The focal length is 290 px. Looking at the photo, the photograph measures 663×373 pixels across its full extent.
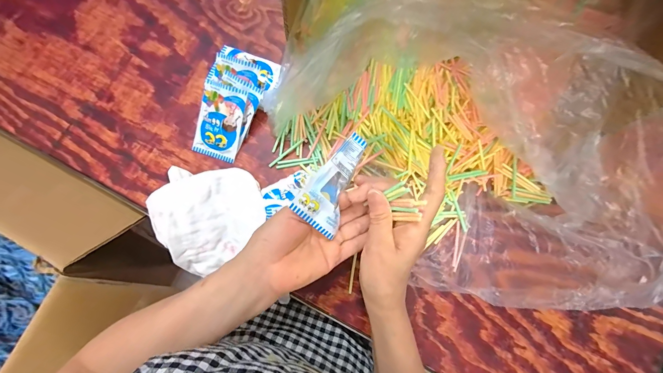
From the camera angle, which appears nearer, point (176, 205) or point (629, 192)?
point (629, 192)

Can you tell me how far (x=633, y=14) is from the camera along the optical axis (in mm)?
302

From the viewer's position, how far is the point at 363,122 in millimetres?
402

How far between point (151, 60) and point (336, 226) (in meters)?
0.407

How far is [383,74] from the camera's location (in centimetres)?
39.2

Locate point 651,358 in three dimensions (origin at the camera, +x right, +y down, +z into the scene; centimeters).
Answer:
(41.0, 22.0, 36.7)

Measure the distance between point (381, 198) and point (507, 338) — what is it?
284mm

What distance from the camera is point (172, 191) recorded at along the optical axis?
0.370 m

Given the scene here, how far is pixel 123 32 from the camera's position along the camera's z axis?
0.464m

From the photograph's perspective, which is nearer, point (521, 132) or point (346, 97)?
point (521, 132)

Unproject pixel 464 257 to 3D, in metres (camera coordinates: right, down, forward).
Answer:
(0.180, 0.096, 0.388)

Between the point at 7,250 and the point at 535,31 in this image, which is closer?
the point at 535,31

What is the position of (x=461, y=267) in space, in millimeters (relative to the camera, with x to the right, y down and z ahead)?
(175, 109, 385)

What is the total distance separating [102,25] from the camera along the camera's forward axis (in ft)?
1.527

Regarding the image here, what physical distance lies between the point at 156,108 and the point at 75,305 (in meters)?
0.279

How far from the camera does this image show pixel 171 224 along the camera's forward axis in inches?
14.27

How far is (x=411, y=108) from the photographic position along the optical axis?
394mm

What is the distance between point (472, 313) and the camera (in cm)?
37.9

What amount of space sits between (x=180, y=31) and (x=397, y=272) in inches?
19.31

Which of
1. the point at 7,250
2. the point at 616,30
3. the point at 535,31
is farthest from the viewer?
the point at 7,250

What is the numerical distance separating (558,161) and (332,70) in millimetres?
277

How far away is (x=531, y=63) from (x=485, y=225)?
20.9 cm

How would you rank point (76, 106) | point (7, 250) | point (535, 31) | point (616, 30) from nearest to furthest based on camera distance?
1. point (535, 31)
2. point (616, 30)
3. point (76, 106)
4. point (7, 250)
